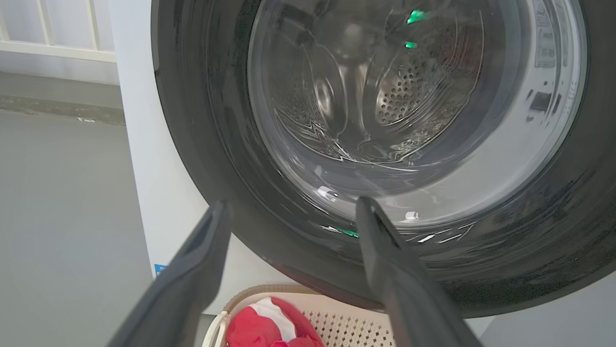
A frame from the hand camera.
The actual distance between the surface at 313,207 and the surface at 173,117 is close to 187 millimetres.
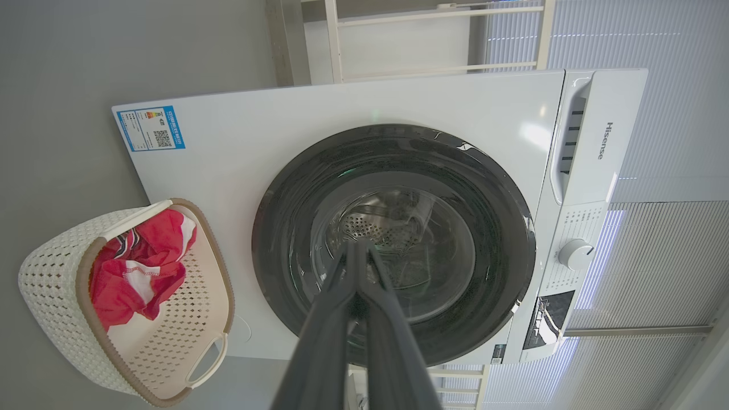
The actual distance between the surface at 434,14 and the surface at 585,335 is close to 1753 millimetres.
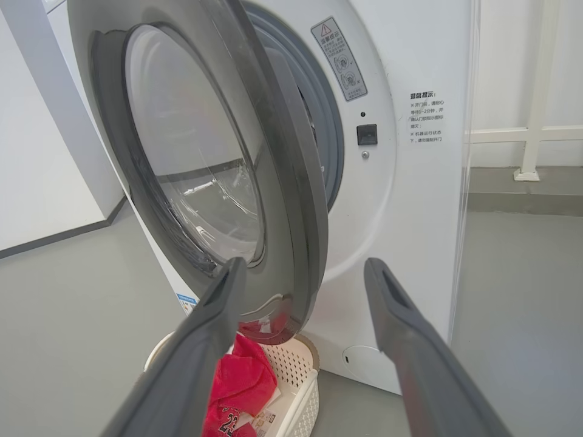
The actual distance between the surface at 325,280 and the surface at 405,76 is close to 273 millimetres.
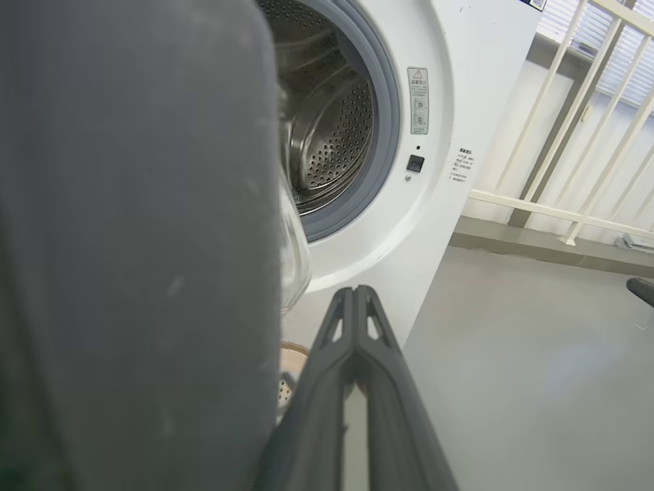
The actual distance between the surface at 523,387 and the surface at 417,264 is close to 468 millimetres.
